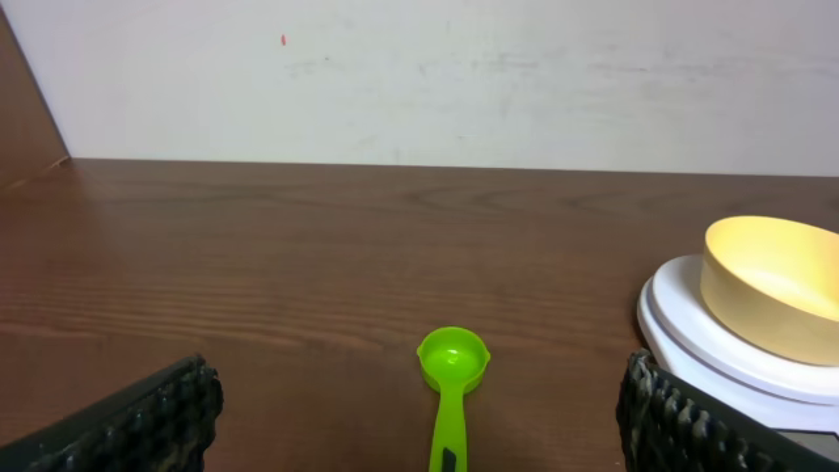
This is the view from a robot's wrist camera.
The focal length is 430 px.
Which side should I shove the white scale near (781, 391) from, right or left, so it slides out of the frame across the more distant side edge?
Answer:
right
After spinning the image half a turn, is the white scale near (781, 391) on the left-hand side?
Answer:
yes
